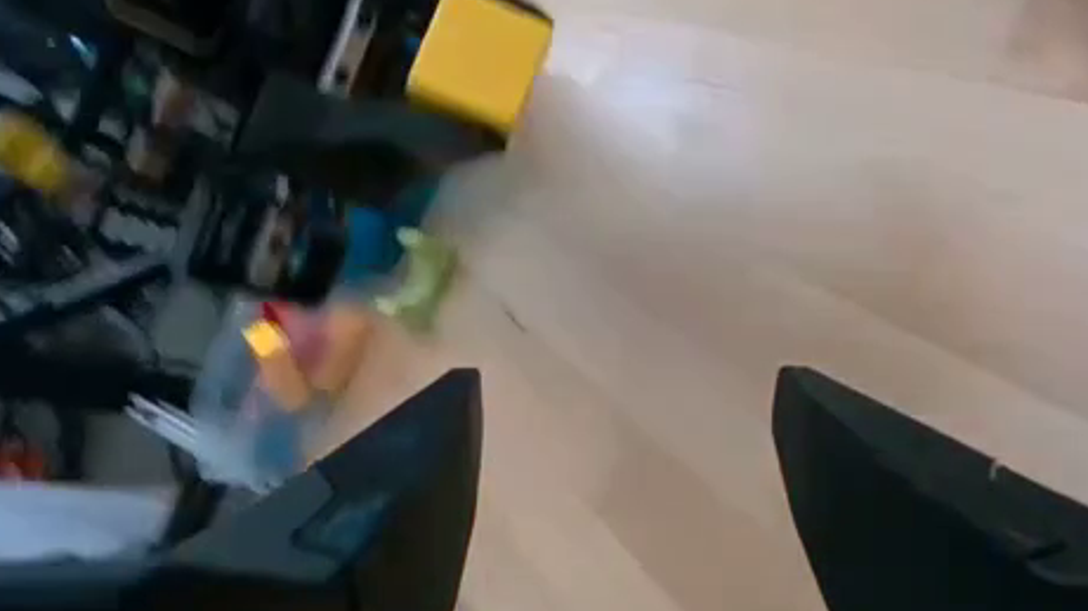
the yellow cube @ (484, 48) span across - 3.0 cm
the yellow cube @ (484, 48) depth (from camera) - 20.0 cm
